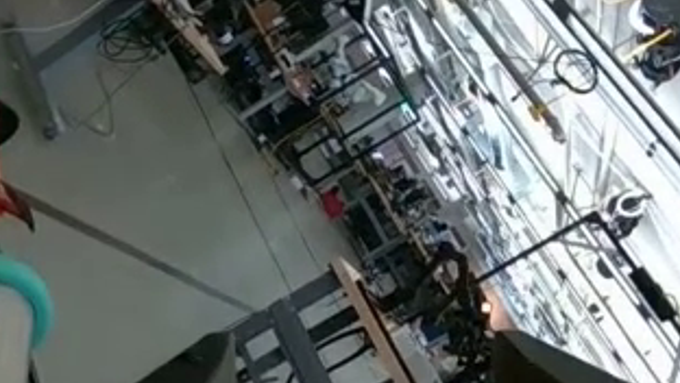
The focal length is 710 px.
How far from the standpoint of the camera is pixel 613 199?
16.069ft

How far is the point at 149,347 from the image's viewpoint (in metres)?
2.735

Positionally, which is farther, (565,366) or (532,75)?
(532,75)

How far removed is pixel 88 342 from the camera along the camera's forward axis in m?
2.337

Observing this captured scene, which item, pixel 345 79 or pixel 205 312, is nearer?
pixel 205 312

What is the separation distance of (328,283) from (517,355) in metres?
2.798

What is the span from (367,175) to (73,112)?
2.454 metres

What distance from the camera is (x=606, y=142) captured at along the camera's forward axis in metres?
5.000

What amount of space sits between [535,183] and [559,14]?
1210mm

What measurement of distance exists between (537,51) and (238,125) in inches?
88.85

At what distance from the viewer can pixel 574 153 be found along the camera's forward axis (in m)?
5.054

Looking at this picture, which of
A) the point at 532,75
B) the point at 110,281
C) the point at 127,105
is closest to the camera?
the point at 110,281

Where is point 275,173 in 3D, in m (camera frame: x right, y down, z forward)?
(-0.509, -0.139, 5.497)

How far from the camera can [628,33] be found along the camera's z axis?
14.778ft

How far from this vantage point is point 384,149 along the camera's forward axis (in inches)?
209.97

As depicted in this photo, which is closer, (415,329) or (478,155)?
(415,329)

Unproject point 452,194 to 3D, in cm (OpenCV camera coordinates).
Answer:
(81.2, 3.1, 525.7)

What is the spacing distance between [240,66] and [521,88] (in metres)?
2.075

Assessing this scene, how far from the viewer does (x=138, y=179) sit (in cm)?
370.0

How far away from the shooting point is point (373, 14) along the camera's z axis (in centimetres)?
539.1

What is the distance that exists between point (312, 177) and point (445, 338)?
2.534 m

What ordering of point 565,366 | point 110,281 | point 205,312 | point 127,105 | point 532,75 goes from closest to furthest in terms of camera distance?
point 565,366 → point 110,281 → point 205,312 → point 127,105 → point 532,75

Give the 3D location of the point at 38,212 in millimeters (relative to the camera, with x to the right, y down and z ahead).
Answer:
(-1115, 76, 2530)
